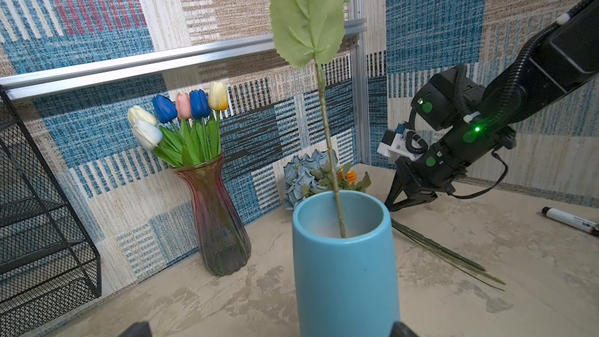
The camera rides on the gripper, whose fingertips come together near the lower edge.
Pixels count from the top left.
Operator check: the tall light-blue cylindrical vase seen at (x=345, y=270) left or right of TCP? Right, as far as I can tell.
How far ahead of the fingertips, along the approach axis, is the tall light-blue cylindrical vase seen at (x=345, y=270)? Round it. Around 6 centimetres to go.
